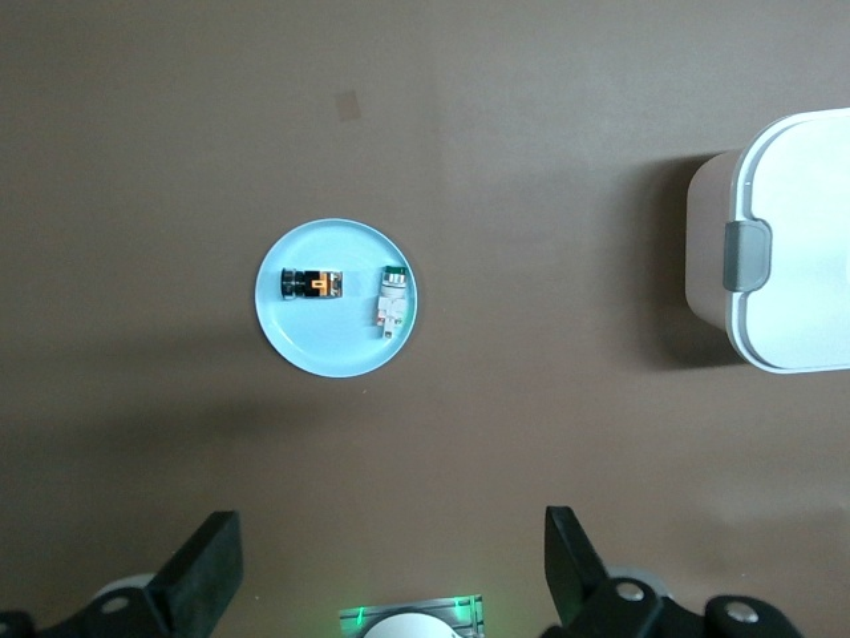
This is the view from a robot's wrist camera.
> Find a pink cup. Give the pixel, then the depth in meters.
I don't see the pink cup anywhere in the frame.
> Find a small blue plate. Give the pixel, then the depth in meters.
(334, 358), 0.62 m
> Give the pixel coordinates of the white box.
(797, 239)
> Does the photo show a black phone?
No
